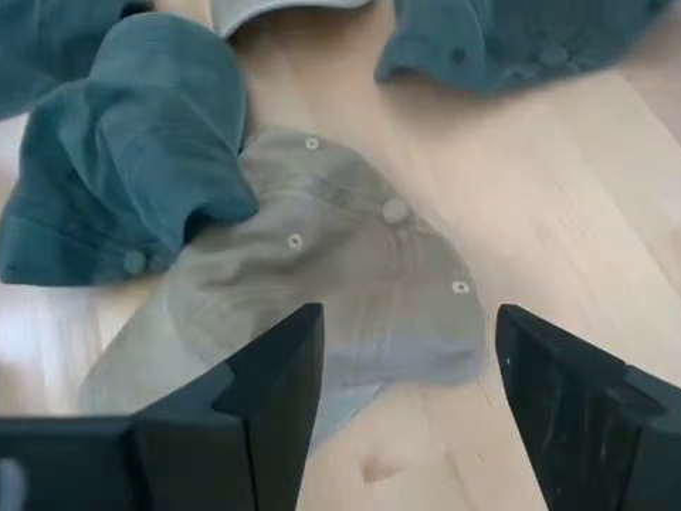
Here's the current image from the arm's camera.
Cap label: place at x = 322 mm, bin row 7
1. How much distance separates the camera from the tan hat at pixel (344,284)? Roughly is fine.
24 cm
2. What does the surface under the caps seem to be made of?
It seems to be made of light-coloured wood.
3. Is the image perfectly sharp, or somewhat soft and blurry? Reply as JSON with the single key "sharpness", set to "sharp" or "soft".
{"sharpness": "soft"}
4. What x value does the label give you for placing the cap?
The label gives an x value of 322 mm.
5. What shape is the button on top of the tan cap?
Round, like a small disc
